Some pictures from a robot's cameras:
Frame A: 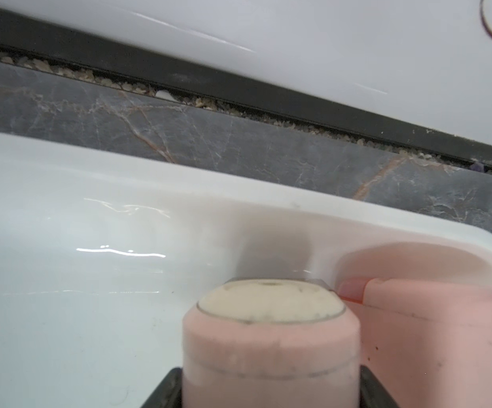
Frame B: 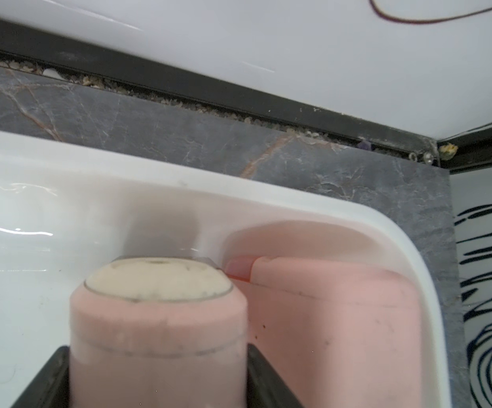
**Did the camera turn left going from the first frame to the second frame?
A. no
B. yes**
A

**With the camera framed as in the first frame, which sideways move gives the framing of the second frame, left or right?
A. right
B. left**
A

